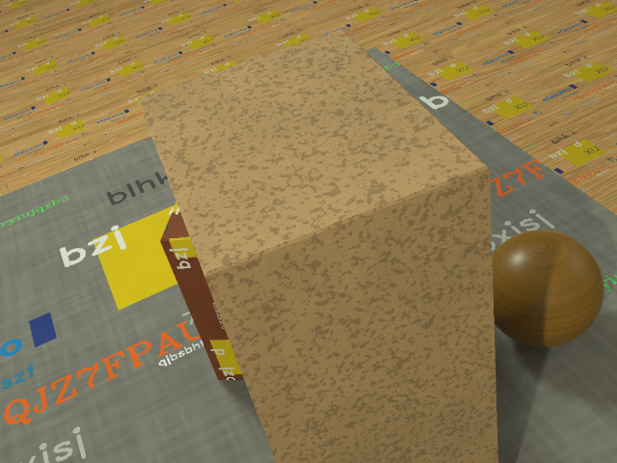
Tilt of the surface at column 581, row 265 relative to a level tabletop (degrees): 39
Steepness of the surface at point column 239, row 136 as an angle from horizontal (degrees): 0
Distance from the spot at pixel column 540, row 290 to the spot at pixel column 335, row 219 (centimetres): 21
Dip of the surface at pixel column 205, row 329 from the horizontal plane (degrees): 90
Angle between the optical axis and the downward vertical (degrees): 51
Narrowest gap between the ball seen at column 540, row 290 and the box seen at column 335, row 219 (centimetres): 5
